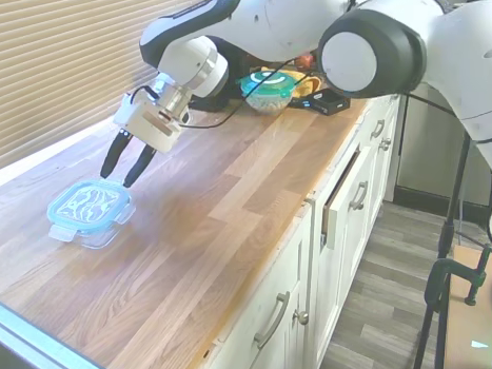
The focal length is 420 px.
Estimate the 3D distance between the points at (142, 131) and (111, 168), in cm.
9.4
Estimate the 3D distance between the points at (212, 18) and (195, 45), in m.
0.13
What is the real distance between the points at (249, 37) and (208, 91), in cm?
19.1
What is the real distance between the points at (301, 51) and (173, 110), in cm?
33.4
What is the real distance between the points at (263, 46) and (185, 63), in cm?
18.2
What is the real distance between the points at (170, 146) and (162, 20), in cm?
30.7
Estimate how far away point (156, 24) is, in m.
0.74
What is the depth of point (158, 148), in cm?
90.6
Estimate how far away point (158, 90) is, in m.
0.84
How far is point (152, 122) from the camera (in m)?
0.85
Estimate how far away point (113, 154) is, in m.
0.81
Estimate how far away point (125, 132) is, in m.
0.81
